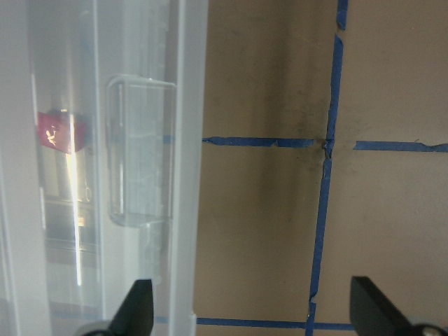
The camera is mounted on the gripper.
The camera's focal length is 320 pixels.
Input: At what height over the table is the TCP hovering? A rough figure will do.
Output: 221 mm
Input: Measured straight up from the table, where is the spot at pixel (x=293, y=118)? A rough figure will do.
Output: 0 mm
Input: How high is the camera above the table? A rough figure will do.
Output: 362 mm
